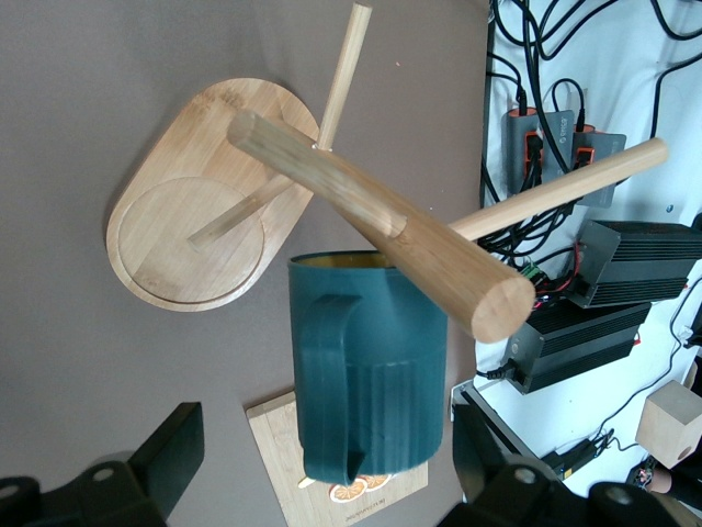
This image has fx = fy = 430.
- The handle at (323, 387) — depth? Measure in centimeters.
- I'd estimate 16.7 cm.
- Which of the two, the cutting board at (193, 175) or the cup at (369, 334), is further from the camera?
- The cutting board, it's more distant.
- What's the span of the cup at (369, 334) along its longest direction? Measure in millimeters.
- About 101 mm, I think.
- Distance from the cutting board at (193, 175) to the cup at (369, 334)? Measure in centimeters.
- About 24.0 cm, straight-line.
